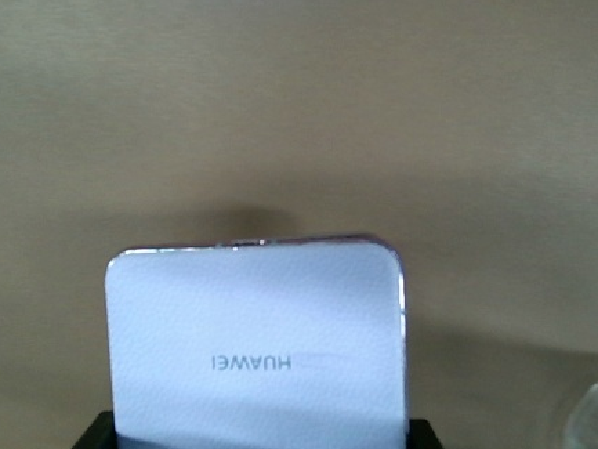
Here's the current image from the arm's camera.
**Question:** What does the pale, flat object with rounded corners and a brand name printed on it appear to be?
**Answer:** It appears to be a Huawei phone.

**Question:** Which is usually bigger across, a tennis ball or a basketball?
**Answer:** A basketball is bigger across than a tennis ball.

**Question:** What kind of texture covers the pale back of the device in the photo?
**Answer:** A fine pebbled grain

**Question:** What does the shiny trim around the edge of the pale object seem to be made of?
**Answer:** Metal, or something metallic-looking

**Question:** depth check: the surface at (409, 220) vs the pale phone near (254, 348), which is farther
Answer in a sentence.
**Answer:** Of the surface at (409, 220) and the pale phone near (254, 348), the more distant from the viewpoint is the surface at (409, 220).

